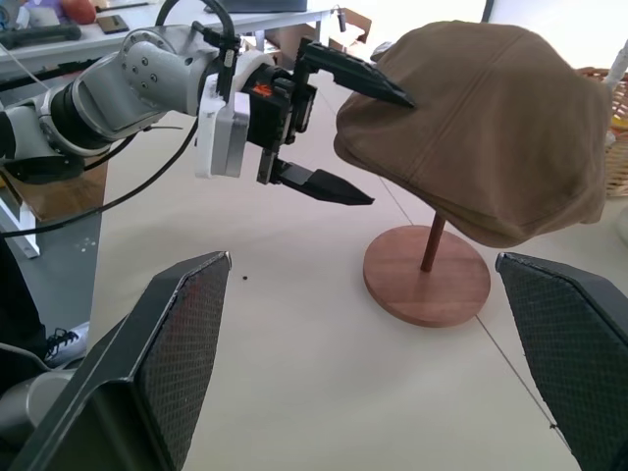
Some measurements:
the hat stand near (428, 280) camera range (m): 0.419
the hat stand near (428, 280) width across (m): 0.139
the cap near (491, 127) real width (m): 0.200
